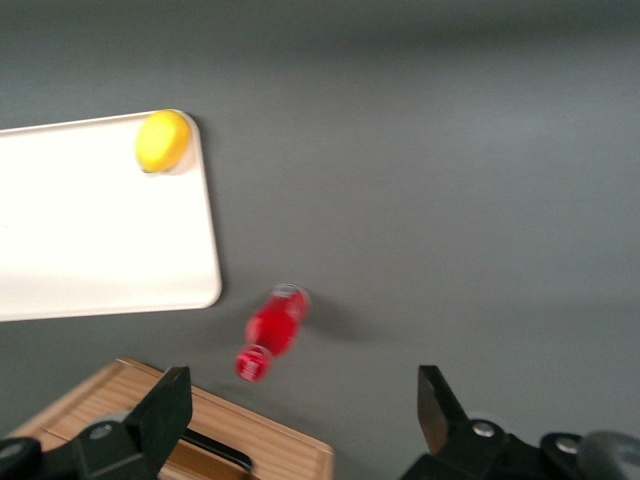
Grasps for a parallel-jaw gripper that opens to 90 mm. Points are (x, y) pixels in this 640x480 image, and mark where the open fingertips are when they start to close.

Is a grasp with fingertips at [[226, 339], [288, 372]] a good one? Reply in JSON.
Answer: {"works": true}

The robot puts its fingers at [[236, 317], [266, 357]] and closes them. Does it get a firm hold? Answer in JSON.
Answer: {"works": false, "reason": "finger_hits_object"}

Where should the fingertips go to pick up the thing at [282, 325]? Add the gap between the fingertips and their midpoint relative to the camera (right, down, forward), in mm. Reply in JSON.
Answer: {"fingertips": [[239, 335], [284, 358]], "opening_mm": 50, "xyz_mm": [-62, 106, 380]}

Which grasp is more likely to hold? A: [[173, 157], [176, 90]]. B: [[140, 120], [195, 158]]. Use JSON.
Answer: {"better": "B", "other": "finger_hits_object"}

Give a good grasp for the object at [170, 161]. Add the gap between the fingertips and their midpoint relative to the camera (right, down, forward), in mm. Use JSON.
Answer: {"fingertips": [[140, 121], [194, 160]], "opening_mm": 85, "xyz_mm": [-201, -127, 489]}

